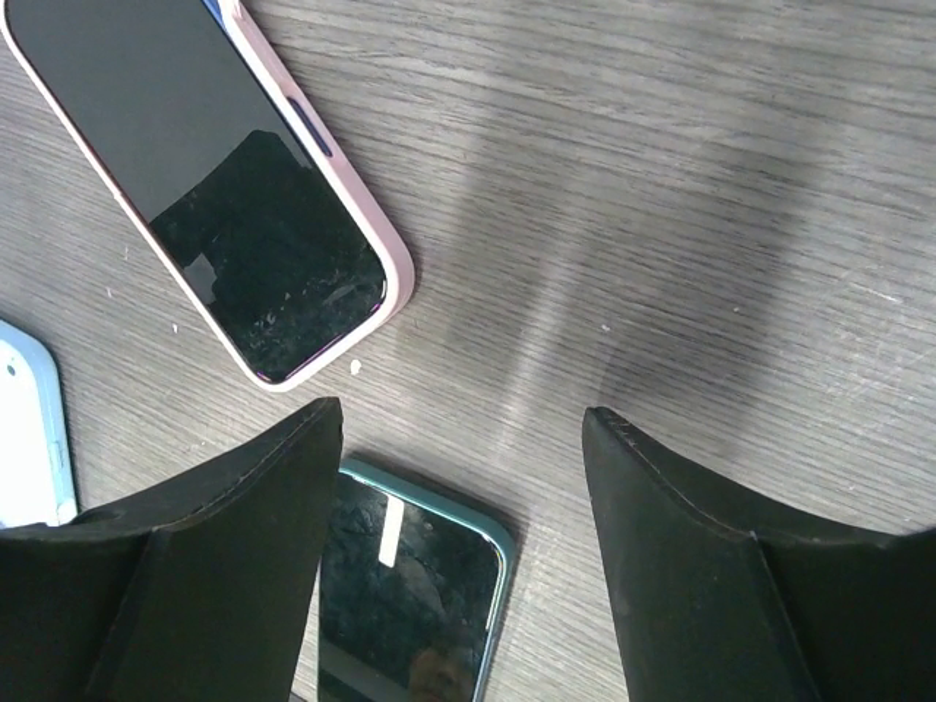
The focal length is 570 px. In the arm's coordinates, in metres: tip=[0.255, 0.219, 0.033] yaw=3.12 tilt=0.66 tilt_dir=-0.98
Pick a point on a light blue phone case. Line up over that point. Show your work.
Light blue phone case: at (361, 471)
Spot straight below the gripper: (489, 389)
Error right in the image ≈ -0.042 m
Error up in the image ≈ -0.035 m
Image right, in the arm's axes = (cos(yaw), sin(yaw)) = (cos(3.12), sin(3.12)) = (-1.000, 0.022)
Image up, in the arm's axes = (-sin(yaw), cos(yaw)) = (-0.022, -1.000)
Move = error right × image right + error up × image up = -0.042 × (-1.000, 0.022) + (-0.035) × (-0.022, -1.000) = (0.043, 0.034) m
Target = tip + move = (0.255, 0.219) + (0.043, 0.034) = (0.298, 0.253) m
Length of the move = √(0.043² + 0.034²) = 0.055 m
Lined up already (within 0.02 m)? 0.055 ≥ 0.02, so no
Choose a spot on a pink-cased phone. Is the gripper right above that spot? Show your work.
Pink-cased phone: at (242, 29)
Spot straight below the gripper: (489, 389)
Error right in the image ≈ -0.066 m
Error up in the image ≈ 0.096 m
Image right, in the arm's axes = (cos(yaw), sin(yaw)) = (cos(3.12), sin(3.12)) = (-1.000, 0.022)
Image up, in the arm's axes = (-sin(yaw), cos(yaw)) = (-0.022, -1.000)
Move = error right × image right + error up × image up = -0.066 × (-1.000, 0.022) + 0.096 × (-0.022, -1.000) = (0.064, -0.097) m
Target = tip + move = (0.255, 0.219) + (0.064, -0.097) = (0.319, 0.122) m
Length of the move = √(0.064² + (-0.097)²) = 0.116 m
Lined up (within 0.02 m)? 0.116 ≥ 0.02, so no
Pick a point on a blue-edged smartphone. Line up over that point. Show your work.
Blue-edged smartphone: at (37, 486)
Spot straight below the gripper: (489, 389)
Error right in the image ≈ -0.260 m
Error up in the image ≈ -0.105 m
Image right, in the arm's axes = (cos(yaw), sin(yaw)) = (cos(3.12), sin(3.12)) = (-1.000, 0.022)
Image up, in the arm's axes = (-sin(yaw), cos(yaw)) = (-0.022, -1.000)
Move = error right × image right + error up × image up = -0.260 × (-1.000, 0.022) + (-0.105) × (-0.022, -1.000) = (0.262, 0.099) m
Target = tip + move = (0.255, 0.219) + (0.262, 0.099) = (0.517, 0.318) m
Length of the move = √(0.262² + 0.099²) = 0.280 m
Lined up already (within 0.02 m)? 0.280 ≥ 0.02, so no
